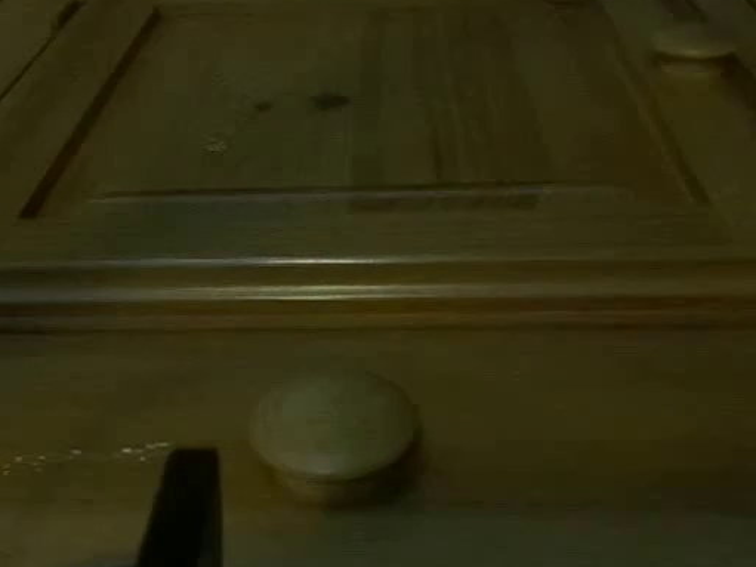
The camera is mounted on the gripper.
Depth estimate for the round wooden knob, please. Don't use digits.
Answer: Twenty-nine centimetres
What would you say the width of the round wooden knob is? Don't use digits.
Answer: Five centimetres
What's the camera depth reading for the panelled door? Don't use digits.
Answer: Fifty-three centimetres
